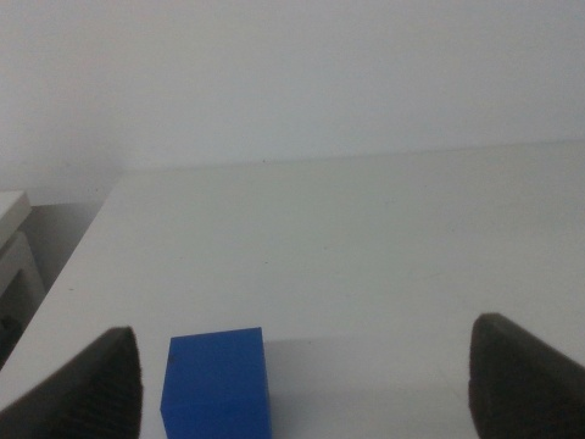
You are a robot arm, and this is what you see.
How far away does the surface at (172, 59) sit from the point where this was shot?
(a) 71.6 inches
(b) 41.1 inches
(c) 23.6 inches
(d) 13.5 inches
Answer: c
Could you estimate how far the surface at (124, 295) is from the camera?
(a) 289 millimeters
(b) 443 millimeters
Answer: b
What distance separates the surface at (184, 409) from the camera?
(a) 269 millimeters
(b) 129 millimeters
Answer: a
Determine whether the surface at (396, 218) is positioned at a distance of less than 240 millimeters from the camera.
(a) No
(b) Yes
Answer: a
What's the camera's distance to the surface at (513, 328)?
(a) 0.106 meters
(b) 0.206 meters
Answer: a
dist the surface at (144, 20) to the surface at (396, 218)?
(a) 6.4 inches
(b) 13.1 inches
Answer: b
